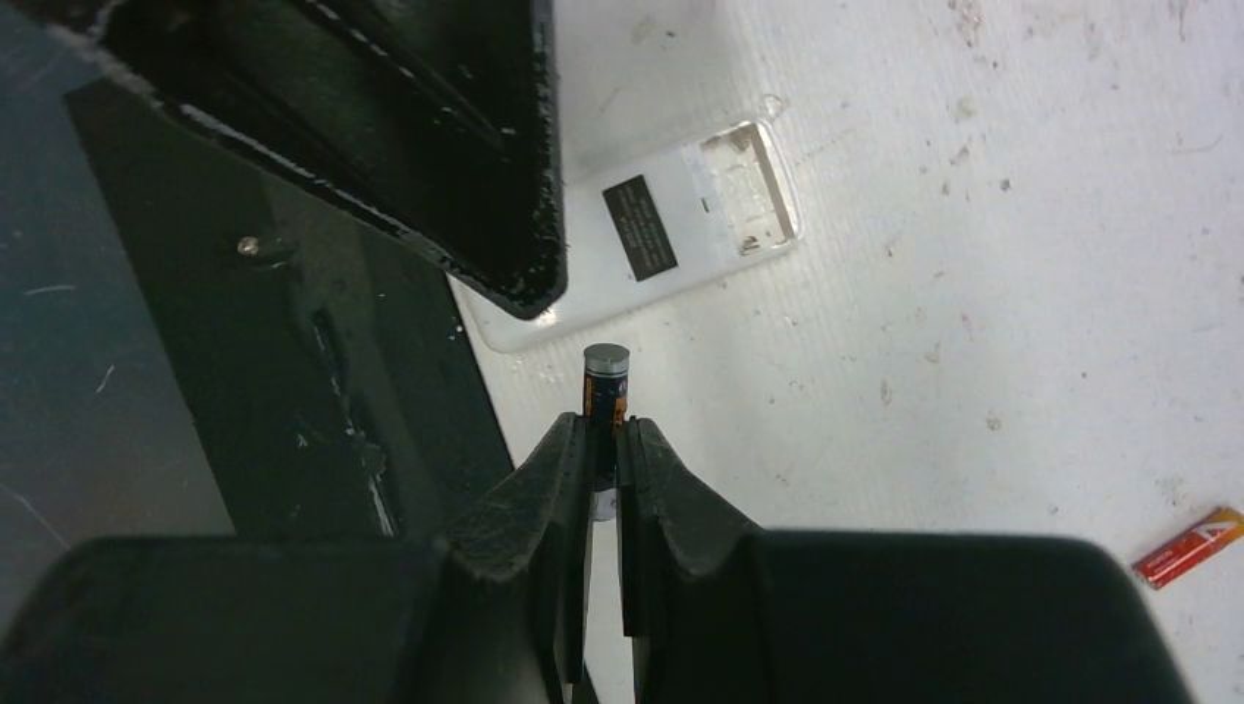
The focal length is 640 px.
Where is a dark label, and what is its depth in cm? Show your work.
Pixel: (628, 198)
Edge pixels: (622, 184), (658, 274)
Span in the image = √((658 - 622)² + (274 - 184)²) = 97 px
Actual span ≈ 3.6 cm
Distance = focal length · actual span / span in the image = 640 · 3.6 / 97 = 23.8 cm
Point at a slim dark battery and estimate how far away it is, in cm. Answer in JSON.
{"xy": [606, 358], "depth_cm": 13.8}
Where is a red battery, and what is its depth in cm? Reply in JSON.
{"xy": [1172, 550], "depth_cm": 24.9}
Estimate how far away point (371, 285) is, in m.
0.270
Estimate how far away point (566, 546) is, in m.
0.095
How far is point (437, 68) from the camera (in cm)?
9.8
